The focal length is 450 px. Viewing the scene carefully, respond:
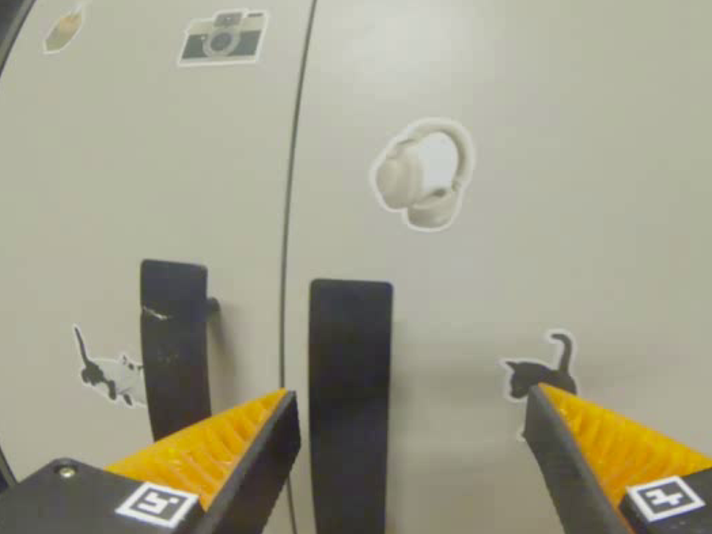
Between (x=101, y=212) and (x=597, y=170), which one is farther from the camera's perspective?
(x=101, y=212)

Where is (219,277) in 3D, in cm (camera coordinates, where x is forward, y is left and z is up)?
(19.8, 6.4, -0.7)

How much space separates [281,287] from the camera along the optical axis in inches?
7.61

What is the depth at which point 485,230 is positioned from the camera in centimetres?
17.8

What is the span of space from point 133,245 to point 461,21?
0.207 m

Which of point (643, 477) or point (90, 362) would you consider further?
point (90, 362)

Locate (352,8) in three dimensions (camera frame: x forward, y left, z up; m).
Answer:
(0.184, 0.006, 0.145)

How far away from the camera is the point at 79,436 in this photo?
22.3cm

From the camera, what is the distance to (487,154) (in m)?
0.176

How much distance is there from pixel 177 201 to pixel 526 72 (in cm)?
18.1

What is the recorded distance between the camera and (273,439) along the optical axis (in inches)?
5.06

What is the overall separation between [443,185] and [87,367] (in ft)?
0.742

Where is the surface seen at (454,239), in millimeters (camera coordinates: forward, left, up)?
(180, -41, 13)

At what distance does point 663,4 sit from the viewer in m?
0.155

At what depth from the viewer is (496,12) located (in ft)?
0.566

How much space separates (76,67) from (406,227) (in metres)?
0.238

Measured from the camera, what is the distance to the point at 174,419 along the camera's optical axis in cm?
16.8

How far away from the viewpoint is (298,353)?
194 mm

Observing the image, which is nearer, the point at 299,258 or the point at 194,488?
the point at 194,488

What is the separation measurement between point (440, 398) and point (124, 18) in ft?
0.993

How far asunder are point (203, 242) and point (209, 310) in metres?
0.036
